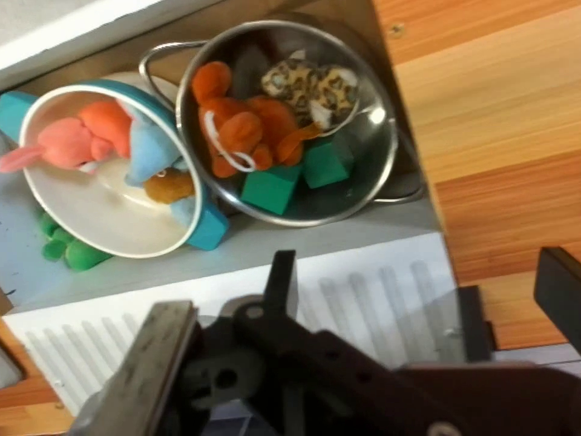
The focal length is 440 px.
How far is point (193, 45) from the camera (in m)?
0.289
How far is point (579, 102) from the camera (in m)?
0.194
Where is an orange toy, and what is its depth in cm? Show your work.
Location: (253, 134)
Endpoints: (199, 105), (289, 165)
Apparent size = √((289 - 199)² + (165 - 105)²) = 108 px
Real size ≈ 6.5 cm
Distance = focal length × real size / apparent size = 440 × 6.5 / 108 = 26.5 cm
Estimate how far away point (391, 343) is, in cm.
26.8
